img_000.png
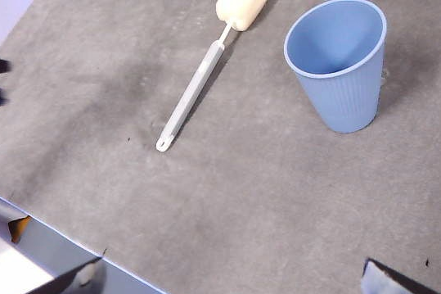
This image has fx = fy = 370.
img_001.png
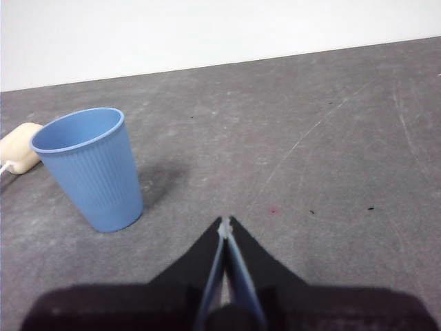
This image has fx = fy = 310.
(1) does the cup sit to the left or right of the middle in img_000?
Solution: right
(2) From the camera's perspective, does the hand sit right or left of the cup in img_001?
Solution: right
